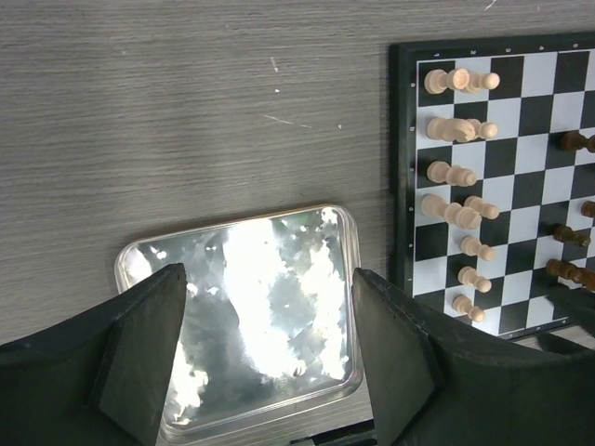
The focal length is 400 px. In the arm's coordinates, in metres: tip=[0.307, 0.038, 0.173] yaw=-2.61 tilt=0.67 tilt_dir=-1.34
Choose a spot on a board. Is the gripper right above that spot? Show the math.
Board: at (562, 93)
Spot straight below the gripper: (218, 200)
Offset right in the picture ≈ 0.286 m
Offset up in the picture ≈ 0.082 m
Picture right, in the arm's axes = (cos(yaw), sin(yaw)) = (cos(-2.61), sin(-2.61)) = (-0.862, -0.507)
Picture up, in the arm's axes = (-sin(yaw), cos(yaw)) = (0.507, -0.862)
Move = offset right * picture right + offset up * picture up = 0.286 * (-0.862, -0.507) + 0.082 * (0.507, -0.862) = (-0.205, -0.216) m
Target = tip + move = (0.307, 0.038) + (-0.205, -0.216) = (0.102, -0.178) m
Length of the move = sqrt((-0.205)^2 + (-0.216)^2) = 0.298 m
Lined up (within 0.02 m)? 0.298 >= 0.02, so no
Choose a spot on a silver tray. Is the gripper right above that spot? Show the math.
Silver tray: at (267, 362)
Spot straight below the gripper: (218, 200)
Offset right in the picture ≈ 0.038 m
Offset up in the picture ≈ -0.144 m
Picture right, in the arm's axes = (cos(yaw), sin(yaw)) = (cos(-2.61), sin(-2.61)) = (-0.862, -0.507)
Picture up, in the arm's axes = (-sin(yaw), cos(yaw)) = (0.507, -0.862)
Move = offset right * picture right + offset up * picture up = 0.038 * (-0.862, -0.507) + (-0.144) * (0.507, -0.862) = (-0.106, 0.105) m
Target = tip + move = (0.307, 0.038) + (-0.106, 0.105) = (0.201, 0.143) m
Length of the move = sqrt((-0.106)^2 + 0.105^2) = 0.149 m
Lined up (within 0.02 m)? 0.149 >= 0.02, so no
